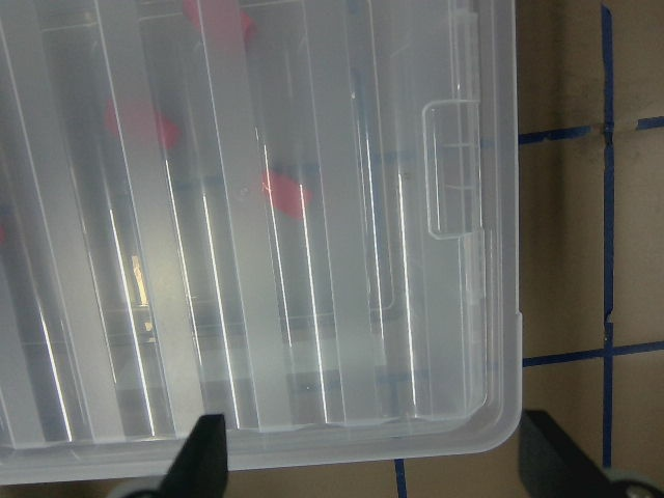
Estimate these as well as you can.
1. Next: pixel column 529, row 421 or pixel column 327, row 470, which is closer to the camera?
pixel column 529, row 421
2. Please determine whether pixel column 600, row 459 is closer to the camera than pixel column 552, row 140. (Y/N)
N
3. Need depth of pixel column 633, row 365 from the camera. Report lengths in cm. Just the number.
52.8
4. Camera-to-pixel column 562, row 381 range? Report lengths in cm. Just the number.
53.2
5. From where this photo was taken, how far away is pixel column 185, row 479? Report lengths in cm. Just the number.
11.0
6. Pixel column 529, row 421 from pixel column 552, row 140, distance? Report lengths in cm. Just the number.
40.3
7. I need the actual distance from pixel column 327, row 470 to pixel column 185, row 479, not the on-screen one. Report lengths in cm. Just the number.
49.0
